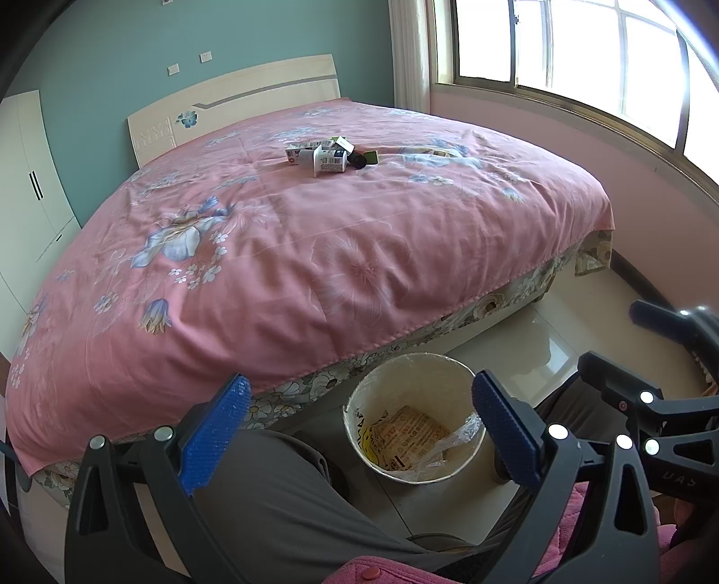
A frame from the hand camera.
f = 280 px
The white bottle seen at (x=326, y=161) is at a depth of 52.2cm.
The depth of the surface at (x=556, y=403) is 32.4cm.
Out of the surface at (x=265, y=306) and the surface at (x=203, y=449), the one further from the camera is the surface at (x=265, y=306).
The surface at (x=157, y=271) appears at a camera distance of 34.6cm.
